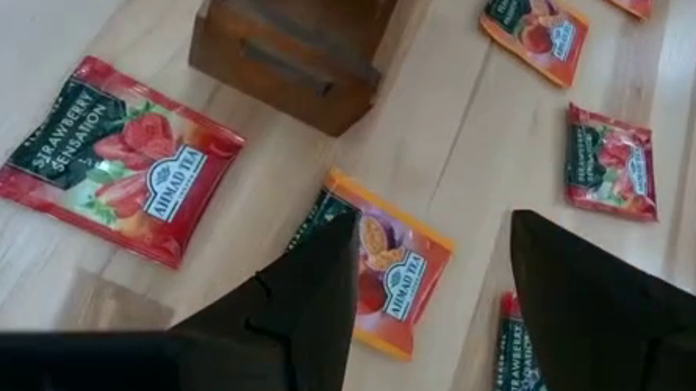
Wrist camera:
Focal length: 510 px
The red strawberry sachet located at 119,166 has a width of 7.0 centimeters.
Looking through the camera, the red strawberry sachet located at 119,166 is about 20.6 centimeters away.
